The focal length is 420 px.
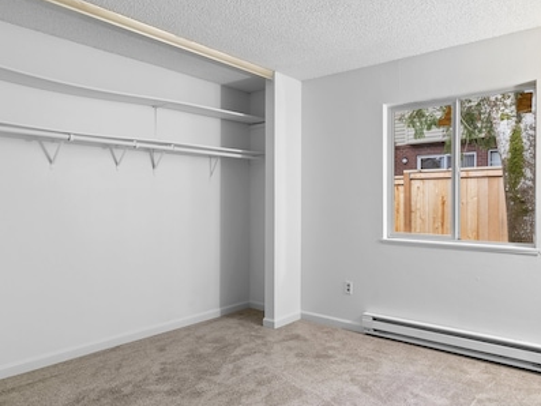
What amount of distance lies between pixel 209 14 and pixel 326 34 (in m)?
0.83

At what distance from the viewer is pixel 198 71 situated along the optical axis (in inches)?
154

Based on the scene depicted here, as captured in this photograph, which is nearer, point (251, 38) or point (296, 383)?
point (296, 383)

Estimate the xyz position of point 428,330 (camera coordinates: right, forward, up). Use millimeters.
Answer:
(1251, 3180, -1007)

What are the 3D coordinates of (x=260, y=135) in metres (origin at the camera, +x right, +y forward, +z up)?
(-0.09, 4.51, 0.71)

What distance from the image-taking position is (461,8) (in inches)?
101

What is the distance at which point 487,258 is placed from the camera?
2.98 metres

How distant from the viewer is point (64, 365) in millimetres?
3053

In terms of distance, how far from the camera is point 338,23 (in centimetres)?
285

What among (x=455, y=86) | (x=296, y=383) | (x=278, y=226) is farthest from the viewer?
(x=278, y=226)

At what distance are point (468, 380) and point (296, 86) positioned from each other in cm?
296

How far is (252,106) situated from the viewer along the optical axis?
15.1ft

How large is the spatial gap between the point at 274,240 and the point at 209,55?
5.53 ft

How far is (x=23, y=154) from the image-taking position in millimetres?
3012

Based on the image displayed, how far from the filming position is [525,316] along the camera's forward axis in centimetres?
278

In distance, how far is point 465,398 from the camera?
7.74ft

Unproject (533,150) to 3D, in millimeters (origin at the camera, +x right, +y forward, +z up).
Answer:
(1904, 2894, 378)

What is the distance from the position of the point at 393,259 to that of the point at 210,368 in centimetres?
171

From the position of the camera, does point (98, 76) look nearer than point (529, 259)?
No

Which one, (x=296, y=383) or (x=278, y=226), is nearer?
(x=296, y=383)

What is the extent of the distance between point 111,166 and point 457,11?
2757mm

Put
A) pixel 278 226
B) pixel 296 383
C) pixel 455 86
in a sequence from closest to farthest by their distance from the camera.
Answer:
pixel 296 383, pixel 455 86, pixel 278 226

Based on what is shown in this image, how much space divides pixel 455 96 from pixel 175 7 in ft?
6.93
